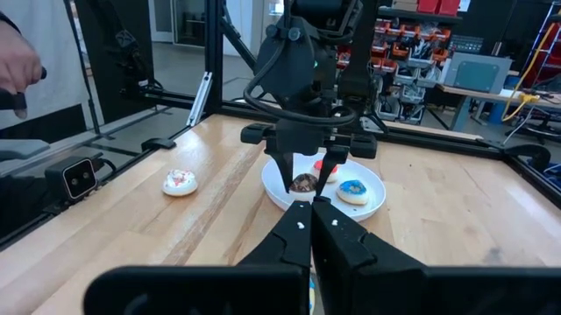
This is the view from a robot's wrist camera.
What's the depth of the blue mini donut seen at <352, 190> in this frame?
a) 22.0cm
b) 10.9cm
c) 89.2cm
d) 44.3cm
d)
As seen in the photo, which lies farther from the camera: the surface at <214, 116> or the surface at <39, 217>?
a) the surface at <39, 217>
b) the surface at <214, 116>
b)
Camera-to-surface at <90, 236> range?
a) 18.2cm
b) 32.1cm
b)
Depth reading at the surface at <313, 182>?
a) 42.4cm
b) 83.2cm
c) 320.3cm
d) 163.2cm
a)
Measure the blue mini donut seen at <352, 190> to the surface at <185, 201>, straight line.
a) 11.9cm
b) 24.8cm
b)
Distance of the surface at <451, 225> from the lens?
a) 20.0cm
b) 9.6cm
c) 41.3cm
c)
What's the distance to the surface at <185, 201> from the camera position?
a) 39.7cm
b) 21.2cm
a)
